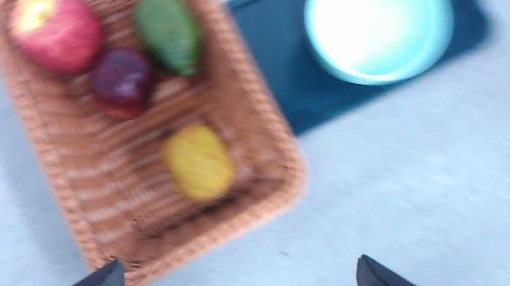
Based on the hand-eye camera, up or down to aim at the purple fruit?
up
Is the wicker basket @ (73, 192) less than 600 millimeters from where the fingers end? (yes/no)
yes
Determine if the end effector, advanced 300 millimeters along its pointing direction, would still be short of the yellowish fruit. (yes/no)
no
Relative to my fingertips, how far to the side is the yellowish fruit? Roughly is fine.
39 millimeters left
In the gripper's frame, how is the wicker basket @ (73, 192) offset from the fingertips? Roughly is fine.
143 millimeters left, 58 millimeters down and 198 millimeters forward
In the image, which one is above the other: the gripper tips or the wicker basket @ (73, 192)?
the wicker basket @ (73, 192)
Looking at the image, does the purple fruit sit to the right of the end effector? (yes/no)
no
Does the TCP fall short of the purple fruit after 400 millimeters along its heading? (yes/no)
no
